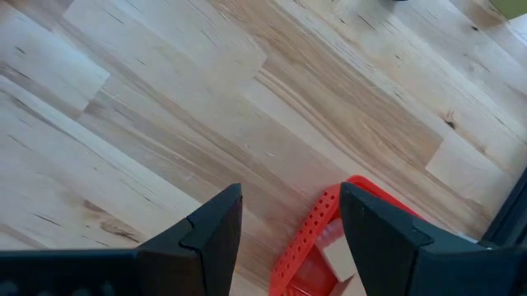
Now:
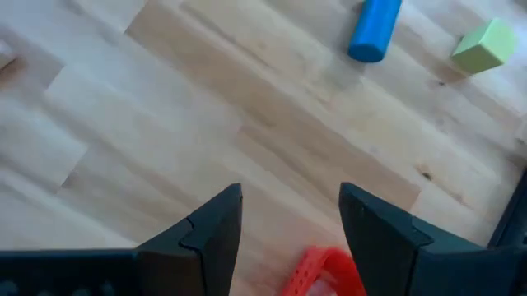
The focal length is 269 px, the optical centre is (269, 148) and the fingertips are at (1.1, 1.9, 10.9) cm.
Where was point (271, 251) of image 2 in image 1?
[290, 190]
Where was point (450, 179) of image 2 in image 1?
[474, 130]
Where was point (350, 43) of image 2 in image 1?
out of view
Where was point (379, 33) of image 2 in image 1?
out of view
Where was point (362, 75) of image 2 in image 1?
[392, 13]
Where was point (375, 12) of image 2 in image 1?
out of view
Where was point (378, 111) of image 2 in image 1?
[406, 54]
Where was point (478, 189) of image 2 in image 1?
[502, 143]
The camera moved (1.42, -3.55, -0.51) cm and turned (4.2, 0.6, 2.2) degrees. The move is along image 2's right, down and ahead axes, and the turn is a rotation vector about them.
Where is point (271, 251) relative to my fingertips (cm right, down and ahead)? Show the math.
Same point in image 1: (290, 190)
Lens distortion: small
Without the rotation = (290, 190) rotated by (-4.2, -0.6, -2.2) degrees = (289, 210)
Parallax in y = 210 − 251 = -41 px
Pixels from centre = 210 − 148 = 62 px
Depth = (focal length × move down − pixels from centre × move ahead) ÷ parallax = (269 × (-3.55) − 62 × (-0.51)) ÷ (-41) = (-954.95 − (-31.62)) ÷ (-41) = -923.33 ÷ (-41) = 22.5 cm
Right of the camera = (x − centre x) × depth ÷ focal length = (271 − 269) × 22.5 ÷ 269 = 0.2 cm
Down from the camera = (y − centre y) × depth ÷ focal length = (251 − 148) × 22.5 ÷ 269 = 8.6 cm
Offset = (right, down, depth) − fingertips = (0.2, 8.6, 22.5) − (1.1, 1.9, 10.9) = (-0.9, 6.7, 11.6) cm
Would the fingertips close on that exact spot? no
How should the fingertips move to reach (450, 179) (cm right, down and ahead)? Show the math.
Same point in image 1: (474, 130)
Lens distortion: small
Without the rotation = (474, 130) rotated by (-4.2, -0.6, -2.2) degrees = (468, 142)
Parallax in y = 142 − 179 = -37 px
Pixels from centre = 142 − 148 = -6 px
Depth = (focal length × move down − pixels from centre × move ahead) ÷ parallax = (269 × (-3.55) − (-6) × (-0.51)) ÷ (-37) = (-954.95 − 3.06) ÷ (-37) = -958.01 ÷ (-37) = 25.9 cm
Right of the camera ≈ 17.6 cm
Down from the camera ≈ 3.0 cm
Offset = (right, down, depth) − fingertips = (17.6, 3.0, 25.9) − (1.1, 1.9, 10.9) = (16.5, 1.1, 15.0) cm
Would the fingertips close on that exact spot? no
